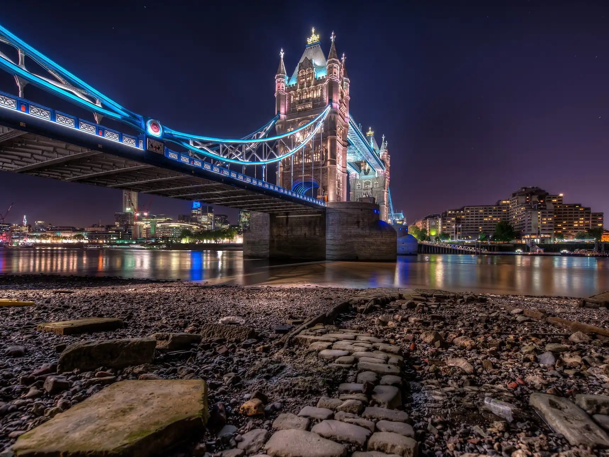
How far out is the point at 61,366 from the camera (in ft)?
11.0

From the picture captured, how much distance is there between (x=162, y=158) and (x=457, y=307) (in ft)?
63.1

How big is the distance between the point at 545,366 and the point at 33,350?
22.0 ft

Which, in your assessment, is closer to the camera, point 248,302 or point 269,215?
point 248,302

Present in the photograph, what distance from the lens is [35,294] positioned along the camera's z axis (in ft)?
32.2

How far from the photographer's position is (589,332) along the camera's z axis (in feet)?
15.9

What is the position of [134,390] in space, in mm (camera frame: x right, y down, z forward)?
(-1449, 1388, 2605)

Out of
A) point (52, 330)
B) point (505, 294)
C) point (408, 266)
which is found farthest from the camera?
point (408, 266)

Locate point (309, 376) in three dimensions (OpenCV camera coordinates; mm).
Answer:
(68, 1632, 3262)

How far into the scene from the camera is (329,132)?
2147 inches

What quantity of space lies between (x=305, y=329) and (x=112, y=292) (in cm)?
864

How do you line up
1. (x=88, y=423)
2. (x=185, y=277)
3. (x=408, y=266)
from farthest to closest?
(x=408, y=266) > (x=185, y=277) > (x=88, y=423)

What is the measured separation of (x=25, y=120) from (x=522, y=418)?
18.8 m

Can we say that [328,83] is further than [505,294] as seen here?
Yes

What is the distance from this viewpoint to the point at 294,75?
62370 mm

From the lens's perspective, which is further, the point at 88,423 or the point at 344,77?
the point at 344,77

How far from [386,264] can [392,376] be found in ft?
97.3

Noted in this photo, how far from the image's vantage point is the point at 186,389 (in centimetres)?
263

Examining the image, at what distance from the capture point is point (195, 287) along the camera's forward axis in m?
12.5

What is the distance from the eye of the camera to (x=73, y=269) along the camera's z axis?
25.6 meters

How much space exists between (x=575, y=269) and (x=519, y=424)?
36384 mm

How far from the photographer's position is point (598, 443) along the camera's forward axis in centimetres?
199

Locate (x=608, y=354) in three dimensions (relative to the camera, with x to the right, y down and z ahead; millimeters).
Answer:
(4209, 1740, 3873)
